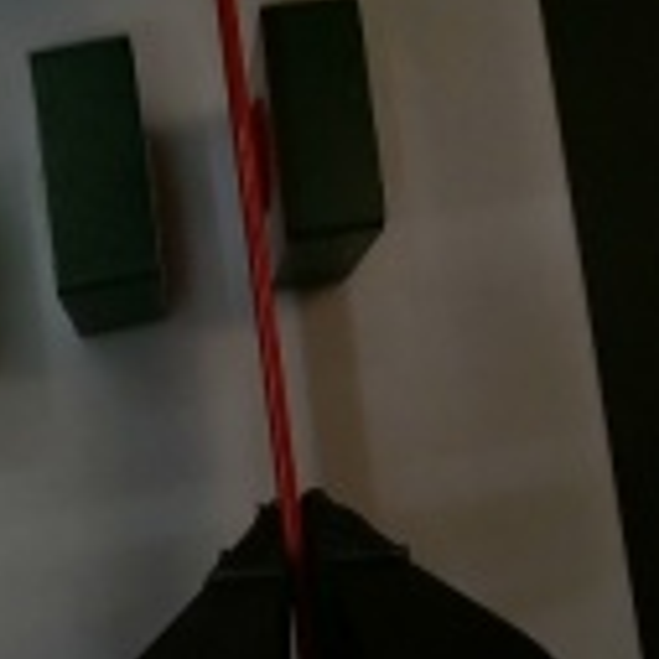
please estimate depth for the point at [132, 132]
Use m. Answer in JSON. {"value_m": 0.143}
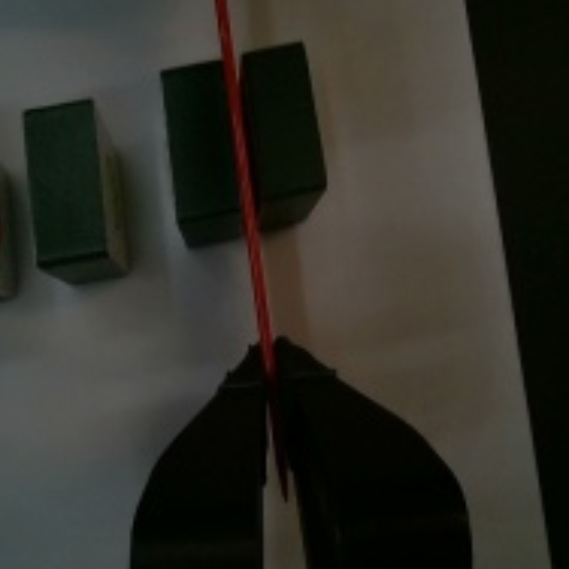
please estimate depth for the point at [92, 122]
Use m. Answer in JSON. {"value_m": 0.130}
